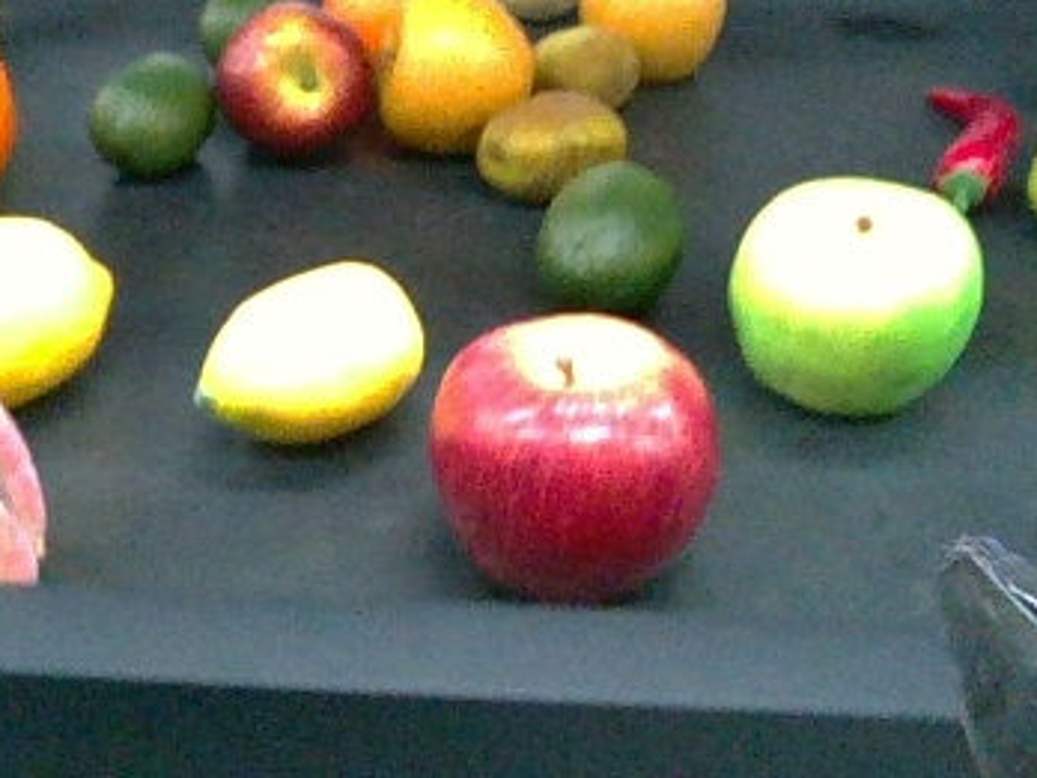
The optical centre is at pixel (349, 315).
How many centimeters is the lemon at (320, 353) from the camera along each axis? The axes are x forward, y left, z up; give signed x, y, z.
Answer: (40.1, 1.0, -1.3)
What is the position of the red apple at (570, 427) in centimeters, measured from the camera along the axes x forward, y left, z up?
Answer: (31.9, -5.9, -3.0)
